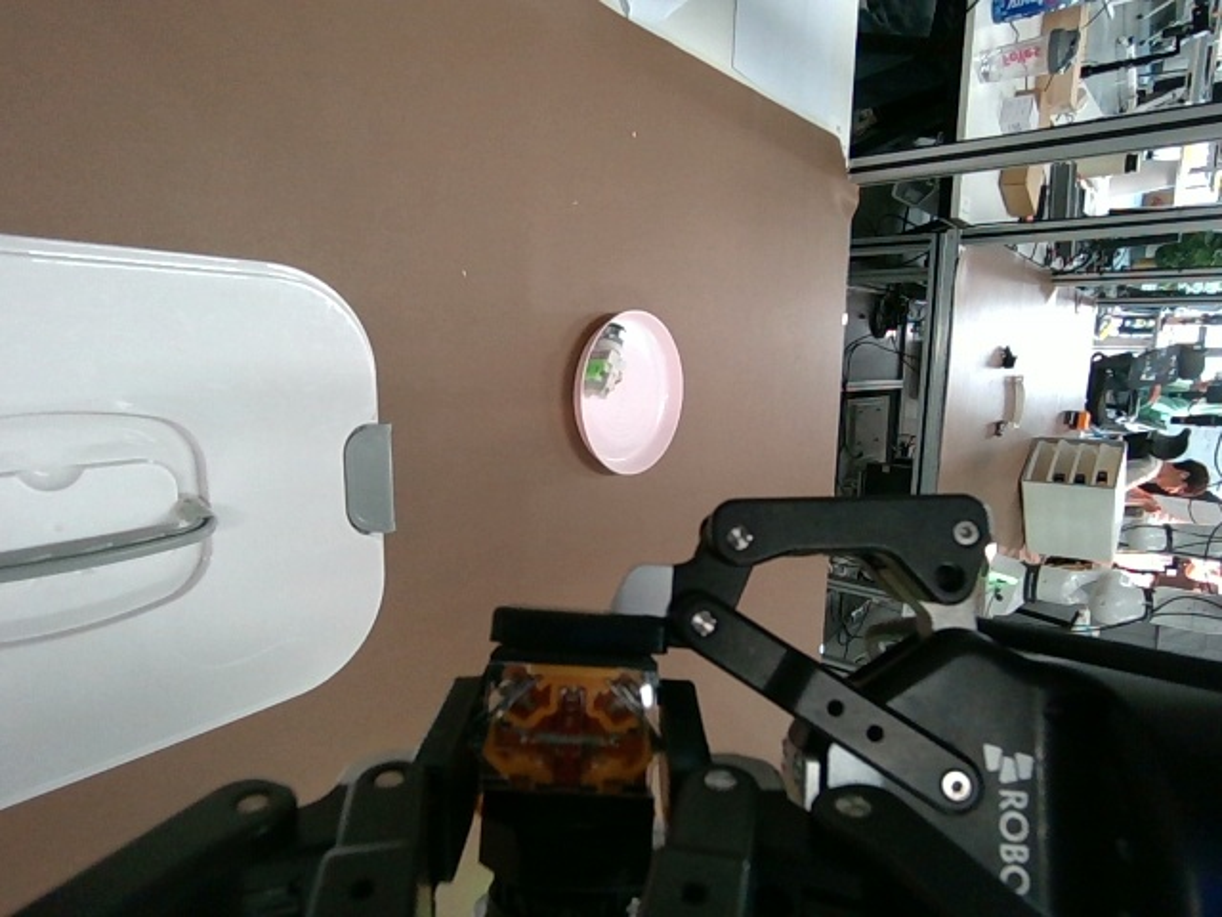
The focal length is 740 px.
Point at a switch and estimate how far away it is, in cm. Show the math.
Pixel: (568, 726)
Opposite edges: (487, 724), (651, 733)
Size in pixels = sqrt((651 - 487)^2 + (733 - 724)^2) = 164 px
True size: about 3.0 cm
Depth = focal length * true size / size in pixels = 740 * 3.0 / 164 = 13.5 cm
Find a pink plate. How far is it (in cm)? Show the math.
Pixel: (640, 400)
Opposite edges: (628, 312), (628, 474)
Size in pixels = 474 - 312 = 162 px
True size: about 17.8 cm
Depth = focal length * true size / size in pixels = 740 * 17.8 / 162 = 81.3 cm
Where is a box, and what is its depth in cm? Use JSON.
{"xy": [170, 516], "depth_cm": 34.4}
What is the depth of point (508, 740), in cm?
13.3
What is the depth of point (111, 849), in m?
0.48
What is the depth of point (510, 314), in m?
0.69
